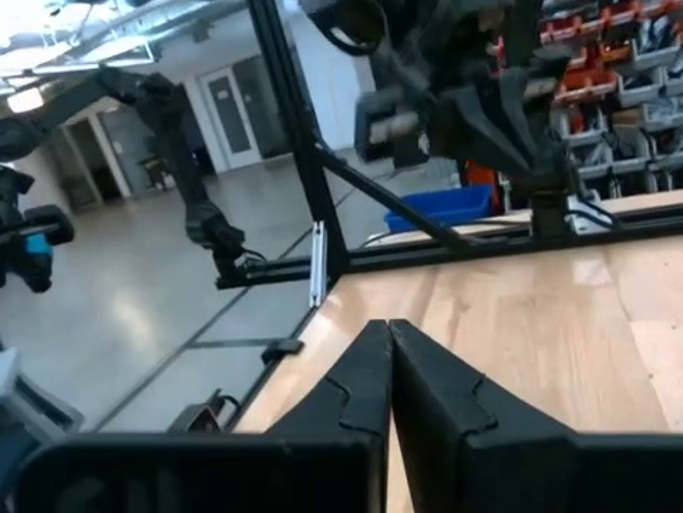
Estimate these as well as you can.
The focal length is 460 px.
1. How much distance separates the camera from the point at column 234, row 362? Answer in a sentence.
The distance from the camera to the point at column 234, row 362 comes out to 2.42 meters.
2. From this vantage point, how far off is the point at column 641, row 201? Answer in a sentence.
Judging by eye, the point at column 641, row 201 is 0.79 meters from the camera.
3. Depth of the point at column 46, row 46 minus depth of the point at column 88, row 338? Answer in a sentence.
Compared with the point at column 88, row 338, the point at column 46, row 46 is farther from the lens by 1.33 meters.
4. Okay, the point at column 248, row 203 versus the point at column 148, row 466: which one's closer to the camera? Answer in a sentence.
Of the point at column 148, row 466 and the point at column 248, row 203, the one nearer the lens is the point at column 148, row 466.
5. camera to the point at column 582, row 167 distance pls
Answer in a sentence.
In camera coordinates, the point at column 582, row 167 has a depth of 2.16 meters.
